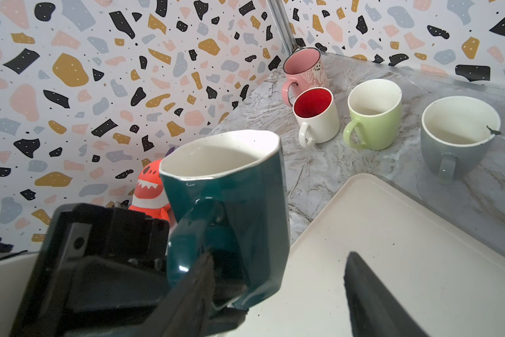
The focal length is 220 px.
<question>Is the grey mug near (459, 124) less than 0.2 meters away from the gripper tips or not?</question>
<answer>no</answer>
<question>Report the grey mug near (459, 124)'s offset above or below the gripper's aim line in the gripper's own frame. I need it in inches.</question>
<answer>down by 1.4 inches</answer>
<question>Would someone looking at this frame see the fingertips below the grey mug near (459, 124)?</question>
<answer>yes</answer>
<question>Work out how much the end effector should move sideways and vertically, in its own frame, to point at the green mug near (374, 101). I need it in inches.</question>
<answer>right by 6.6 inches; down by 1.3 inches</answer>
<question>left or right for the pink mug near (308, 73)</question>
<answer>right</answer>
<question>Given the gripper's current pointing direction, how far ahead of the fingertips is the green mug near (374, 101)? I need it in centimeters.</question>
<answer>roughly 32.3 centimeters</answer>
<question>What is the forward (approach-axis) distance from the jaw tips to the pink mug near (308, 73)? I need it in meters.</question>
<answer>roughly 0.403 meters</answer>
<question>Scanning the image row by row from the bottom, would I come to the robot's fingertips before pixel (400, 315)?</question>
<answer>no</answer>
